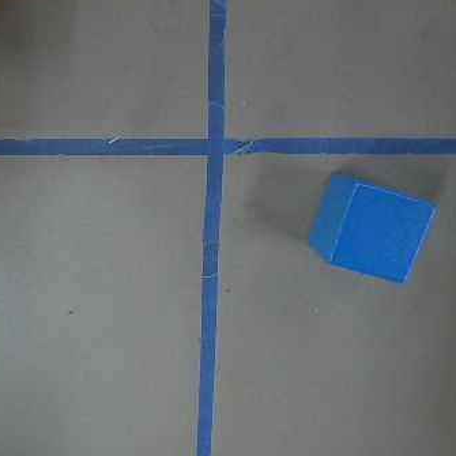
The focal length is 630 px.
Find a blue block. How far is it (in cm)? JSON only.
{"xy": [369, 230], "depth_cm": 35.7}
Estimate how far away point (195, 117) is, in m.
0.391
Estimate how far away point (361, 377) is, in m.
0.437
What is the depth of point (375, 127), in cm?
39.2
